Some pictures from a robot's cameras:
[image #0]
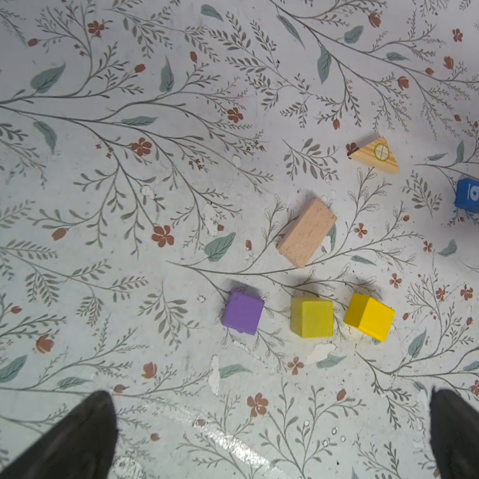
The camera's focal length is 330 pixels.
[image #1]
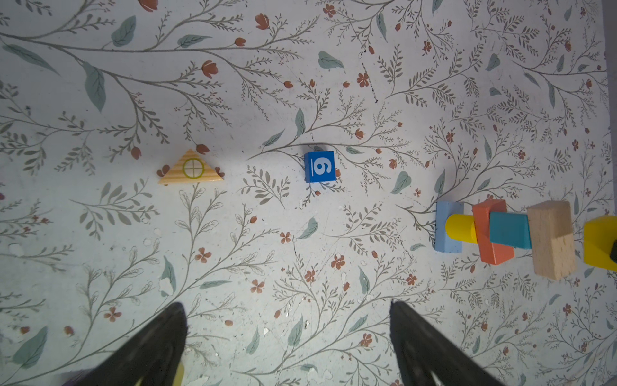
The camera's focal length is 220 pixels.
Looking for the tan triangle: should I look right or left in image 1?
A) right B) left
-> B
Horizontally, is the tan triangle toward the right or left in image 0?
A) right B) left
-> A
